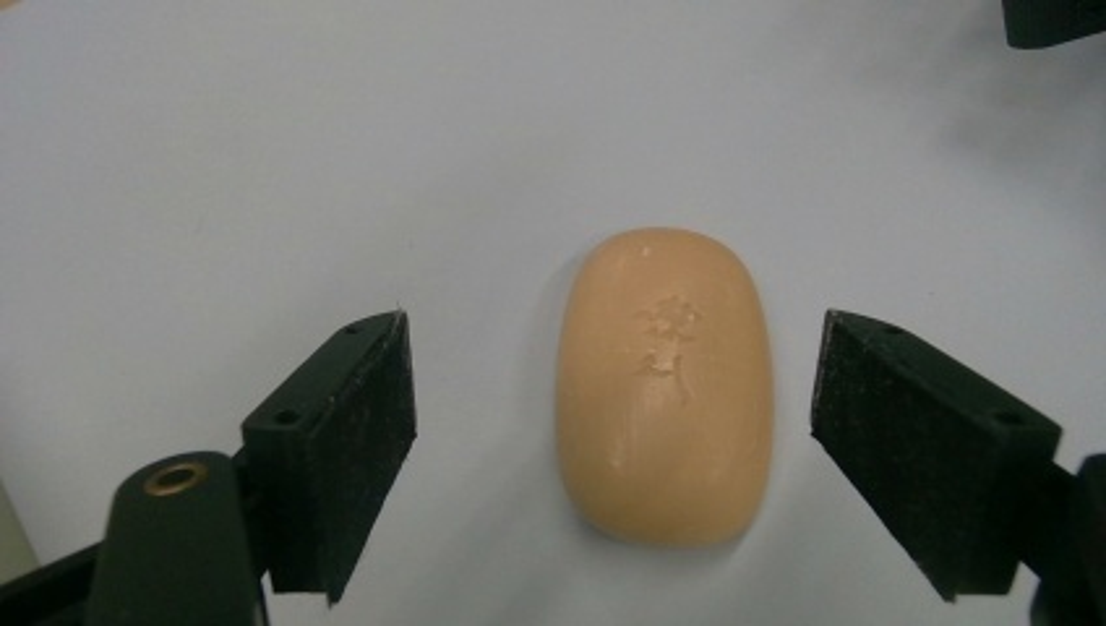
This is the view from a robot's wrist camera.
Q1. Along its longest axis, how long is the oval peach-coloured soap bar at (661,361)?
A1. 8.7 centimeters

Q2. the oval peach-coloured soap bar at (661,361), width
A2. 5.6 centimeters

Q3. At what distance from the camera does the oval peach-coloured soap bar at (661,361) appear?
A3. 14.7 centimeters

